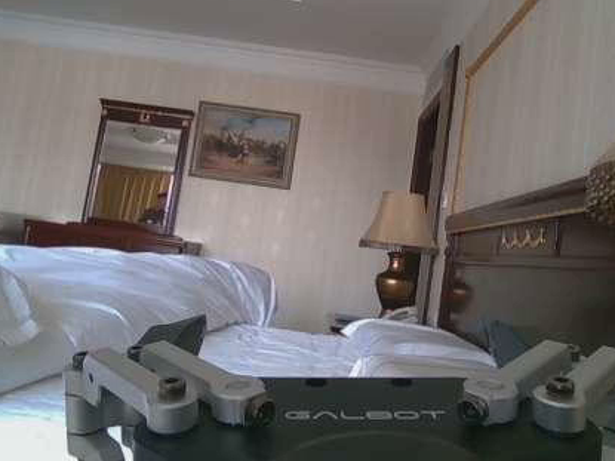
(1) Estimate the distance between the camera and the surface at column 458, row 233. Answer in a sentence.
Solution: As far as I can tell, the surface at column 458, row 233 is 8.4 feet from the camera.
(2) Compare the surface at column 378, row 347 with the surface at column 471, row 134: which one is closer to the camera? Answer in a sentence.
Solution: Weighing the surface at column 378, row 347 against the surface at column 471, row 134 for camera distance, the nearer is the surface at column 378, row 347.
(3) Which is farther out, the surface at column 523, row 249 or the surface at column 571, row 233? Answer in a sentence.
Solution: In terms of distance to the camera, between the surface at column 523, row 249 and the surface at column 571, row 233 the larger belongs to the surface at column 523, row 249.
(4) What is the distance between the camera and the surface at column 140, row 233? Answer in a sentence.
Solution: Measured from the camera, the surface at column 140, row 233 is 13.4 feet away.
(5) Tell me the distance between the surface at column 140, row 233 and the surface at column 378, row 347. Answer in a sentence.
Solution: From the surface at column 140, row 233 to the surface at column 378, row 347 it is 8.6 feet.
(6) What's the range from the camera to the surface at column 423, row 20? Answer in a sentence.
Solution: The distance between the lens and the surface at column 423, row 20 is 11.9 feet.
